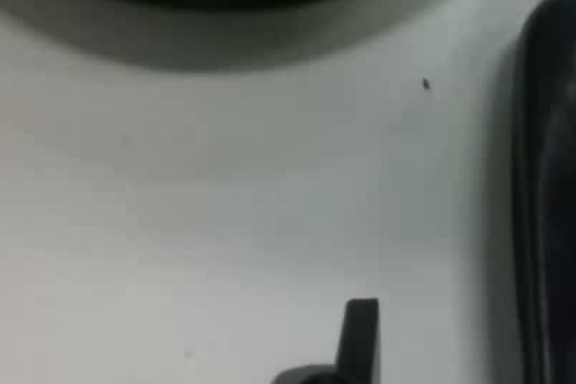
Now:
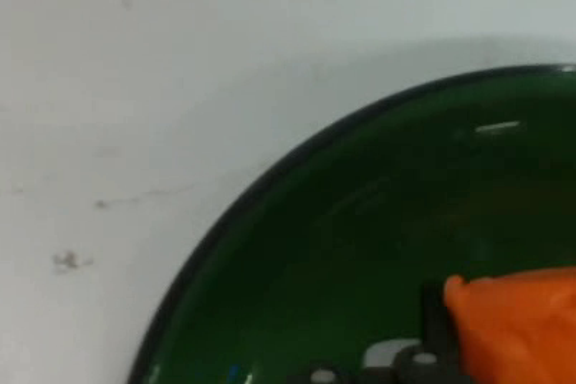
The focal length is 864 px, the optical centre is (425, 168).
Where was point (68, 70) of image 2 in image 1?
out of view
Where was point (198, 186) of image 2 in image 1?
out of view
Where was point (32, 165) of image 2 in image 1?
out of view
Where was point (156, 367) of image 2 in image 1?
out of view
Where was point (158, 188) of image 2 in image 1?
out of view
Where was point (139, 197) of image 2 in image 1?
out of view
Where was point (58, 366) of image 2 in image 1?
out of view
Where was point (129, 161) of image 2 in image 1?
out of view
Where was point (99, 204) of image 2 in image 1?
out of view
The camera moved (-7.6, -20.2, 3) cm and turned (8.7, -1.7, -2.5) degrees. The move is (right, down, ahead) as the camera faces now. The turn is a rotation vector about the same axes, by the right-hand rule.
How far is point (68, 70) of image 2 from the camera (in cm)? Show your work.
Match in image 1: out of view, so can't triangulate
Depth ≈ 27.4 cm
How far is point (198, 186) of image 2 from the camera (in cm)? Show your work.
Match in image 1: out of view, so can't triangulate
Depth ≈ 26.8 cm
